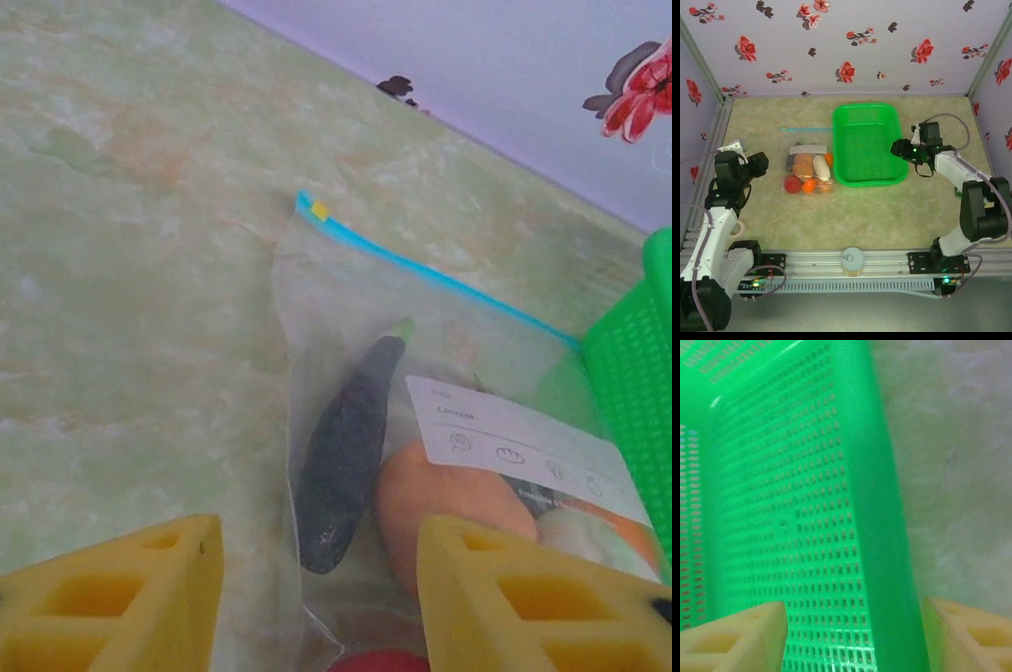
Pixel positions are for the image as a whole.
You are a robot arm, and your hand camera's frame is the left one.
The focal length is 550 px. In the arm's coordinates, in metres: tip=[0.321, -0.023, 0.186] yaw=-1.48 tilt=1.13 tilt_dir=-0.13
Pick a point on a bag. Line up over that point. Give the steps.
Bag: at (333, 315)
Where the gripper would land: (145, 609)
Gap right in the picture ≈ 0.085 m
Gap up in the picture ≈ 0.171 m
Picture right, in the arm's axes = (cos(yaw), sin(yaw)) = (cos(-1.48), sin(-1.48)) = (0.091, -0.996)
Picture up, in the arm's axes = (-sin(yaw), cos(yaw)) = (0.996, 0.091)
Move = gap right · picture right + gap up · picture up = 0.085 · (0.091, -0.996) + 0.171 · (0.996, 0.091) = (0.178, -0.069) m
Goal = tip + move = (0.321, -0.023) + (0.178, -0.069) = (0.499, -0.092) m
Length of the move = √(0.178² + (-0.069)²) = 0.191 m
Already lined up (within 0.02 m)? 0.191 ≥ 0.02, so no
